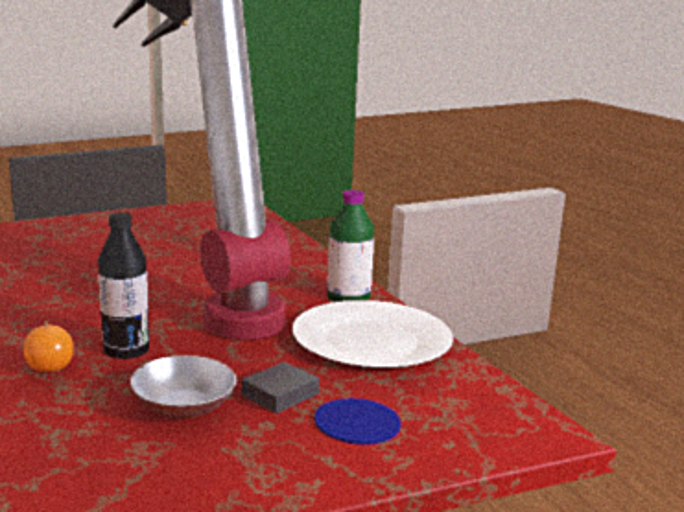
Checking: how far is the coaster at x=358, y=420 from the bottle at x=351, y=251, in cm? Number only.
35.4
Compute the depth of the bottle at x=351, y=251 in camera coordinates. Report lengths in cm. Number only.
130.5
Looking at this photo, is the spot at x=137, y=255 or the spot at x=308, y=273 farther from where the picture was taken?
spot at x=308, y=273
